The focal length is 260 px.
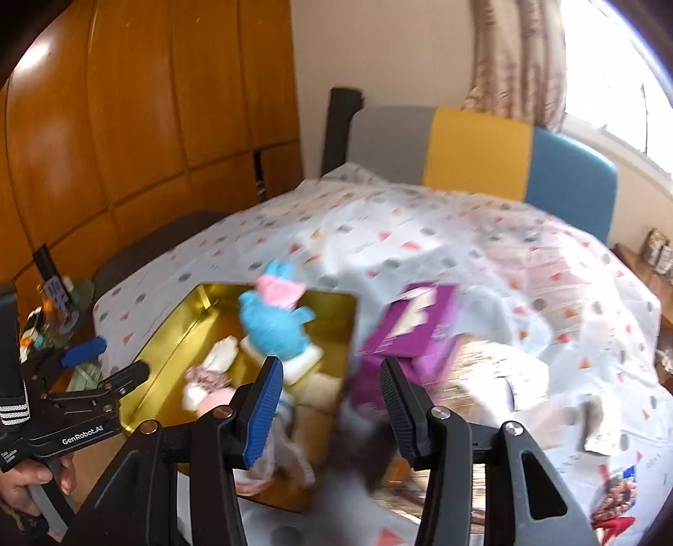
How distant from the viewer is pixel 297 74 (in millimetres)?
1137

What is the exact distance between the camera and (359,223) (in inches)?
23.07

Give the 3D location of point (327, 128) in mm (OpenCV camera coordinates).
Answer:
(-14, -826, 1103)

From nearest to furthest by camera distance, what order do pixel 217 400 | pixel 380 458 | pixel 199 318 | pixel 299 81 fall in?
pixel 380 458
pixel 217 400
pixel 199 318
pixel 299 81

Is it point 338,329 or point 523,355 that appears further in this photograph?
point 338,329

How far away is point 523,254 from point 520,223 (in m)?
0.174

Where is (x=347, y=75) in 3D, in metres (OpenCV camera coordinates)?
(0.090, -1.151, 1.000)

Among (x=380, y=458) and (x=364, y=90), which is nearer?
(x=380, y=458)

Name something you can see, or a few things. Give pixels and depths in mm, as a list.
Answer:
- blue plush (274, 332): 270 mm

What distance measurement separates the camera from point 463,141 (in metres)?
0.715

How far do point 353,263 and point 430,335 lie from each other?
320 millimetres

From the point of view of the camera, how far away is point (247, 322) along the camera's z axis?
264 mm

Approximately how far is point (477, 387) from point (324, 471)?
0.545 feet

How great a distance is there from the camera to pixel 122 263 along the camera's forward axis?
0.650 m

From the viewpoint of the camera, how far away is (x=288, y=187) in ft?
4.867

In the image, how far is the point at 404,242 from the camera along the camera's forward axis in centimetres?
54.0

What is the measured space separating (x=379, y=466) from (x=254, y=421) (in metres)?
0.211

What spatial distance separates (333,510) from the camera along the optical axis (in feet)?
0.596
